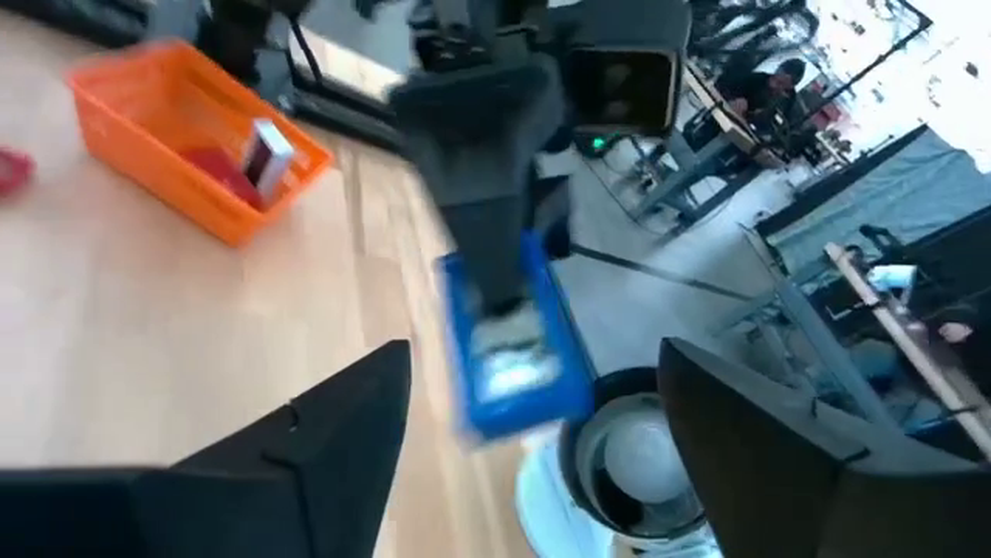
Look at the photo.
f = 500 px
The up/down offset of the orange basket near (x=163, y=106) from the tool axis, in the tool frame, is 4.1 cm up.
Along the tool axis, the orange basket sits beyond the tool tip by 33.5 cm.
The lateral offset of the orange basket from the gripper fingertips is 28.2 cm to the left.
